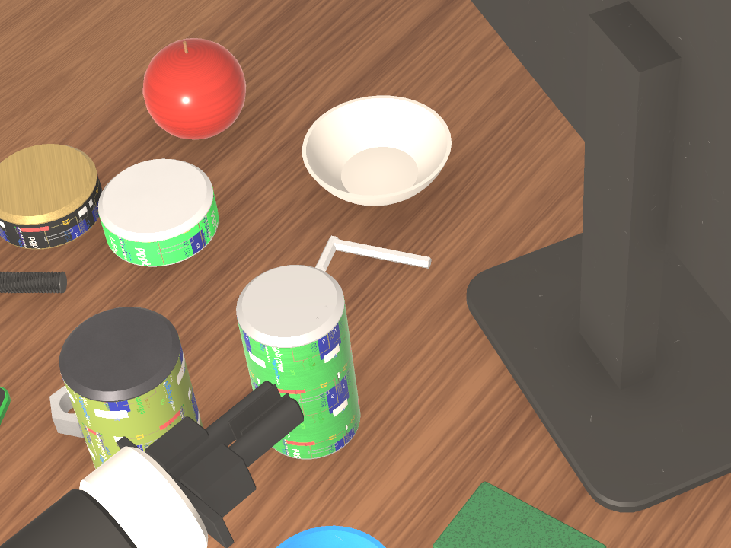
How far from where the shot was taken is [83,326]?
95.8cm

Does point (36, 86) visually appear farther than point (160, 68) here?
Yes

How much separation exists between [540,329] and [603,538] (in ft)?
0.536

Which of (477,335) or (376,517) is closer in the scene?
(376,517)

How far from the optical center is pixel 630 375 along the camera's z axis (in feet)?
3.313

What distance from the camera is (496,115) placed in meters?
1.219

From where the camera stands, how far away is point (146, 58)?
248.8 centimetres

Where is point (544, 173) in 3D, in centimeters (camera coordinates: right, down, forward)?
(13.4, -7.5, 117.1)

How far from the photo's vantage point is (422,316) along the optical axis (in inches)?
42.78

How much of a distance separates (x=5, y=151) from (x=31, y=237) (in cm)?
126.7

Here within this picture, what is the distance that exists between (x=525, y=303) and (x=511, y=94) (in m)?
0.228

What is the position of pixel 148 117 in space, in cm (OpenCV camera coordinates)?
(-17.4, -12.5, 125.2)

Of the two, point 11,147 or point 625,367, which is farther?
point 11,147

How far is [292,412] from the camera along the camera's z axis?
876 mm

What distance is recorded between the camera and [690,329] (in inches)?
41.16

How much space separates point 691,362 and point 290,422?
297 millimetres

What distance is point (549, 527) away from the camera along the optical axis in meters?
0.931

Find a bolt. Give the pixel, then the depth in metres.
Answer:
(33, 282), 1.115 metres
